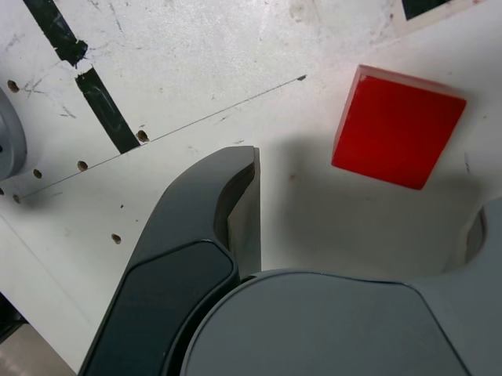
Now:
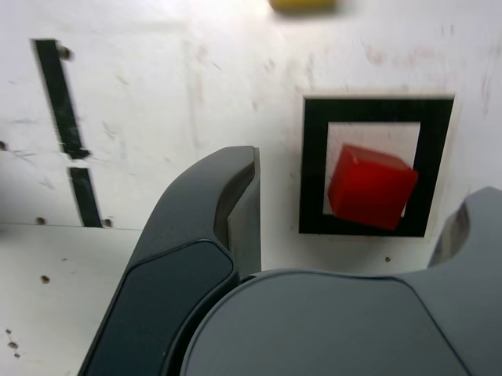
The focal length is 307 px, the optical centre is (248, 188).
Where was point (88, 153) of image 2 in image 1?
[85, 46]
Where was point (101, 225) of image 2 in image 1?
[138, 142]
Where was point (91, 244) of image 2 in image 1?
[138, 174]
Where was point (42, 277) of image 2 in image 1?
[113, 236]
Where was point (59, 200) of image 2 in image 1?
[86, 130]
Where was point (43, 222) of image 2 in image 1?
[86, 166]
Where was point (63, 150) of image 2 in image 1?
[60, 58]
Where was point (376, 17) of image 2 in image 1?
out of view
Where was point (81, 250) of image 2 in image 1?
[131, 186]
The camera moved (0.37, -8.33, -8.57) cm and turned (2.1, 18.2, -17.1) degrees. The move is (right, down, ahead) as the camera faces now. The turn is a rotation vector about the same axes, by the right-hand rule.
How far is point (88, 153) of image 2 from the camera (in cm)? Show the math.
Match in image 1: (85, 46)
Lens distortion: small
Without the rotation = (85, 46) rotated by (-2.1, -18.2, 17.1) degrees = (2, -38)
Parallax in y = -38 - 153 = -191 px
Pixels from centre = -38 - 188 = -226 px
Depth = (focal length * move down - pixels from centre * move ahead) / parallax = (307 * (-8.33) - (-226) * (-8.57)) / (-191) = (-2557.31 - 1936.82) / (-191) = -4494.13 / (-191) = 23.5 cm
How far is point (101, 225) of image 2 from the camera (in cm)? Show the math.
Match in image 1: (138, 142)
Lens distortion: small
Without the rotation = (138, 142) rotated by (-2.1, -18.2, 17.1) degrees = (34, 95)
Parallax in y = 95 - 225 = -130 px
Pixels from centre = 95 - 188 = -93 px
Depth = (focal length * move down - pixels from centre * move ahead) / parallax = (307 * (-8.33) - (-93) * (-8.57)) / (-130) = (-2557.31 - 797.01) / (-130) = -3354.32 / (-130) = 25.8 cm
